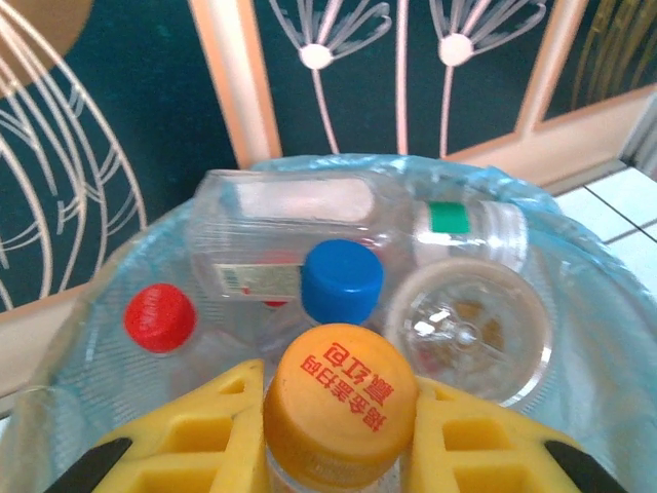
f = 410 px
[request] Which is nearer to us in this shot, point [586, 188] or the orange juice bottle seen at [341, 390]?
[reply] The orange juice bottle seen at [341, 390] is closest.
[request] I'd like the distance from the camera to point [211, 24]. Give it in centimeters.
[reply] 29.7 centimeters, roughly.
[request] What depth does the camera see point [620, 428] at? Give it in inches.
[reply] Roughly 6.2 inches.
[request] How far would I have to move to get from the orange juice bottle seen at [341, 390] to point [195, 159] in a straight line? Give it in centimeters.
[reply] 33.7 centimeters
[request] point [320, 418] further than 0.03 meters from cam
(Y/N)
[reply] Y
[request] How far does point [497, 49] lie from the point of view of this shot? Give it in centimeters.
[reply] Roughly 41.8 centimeters.
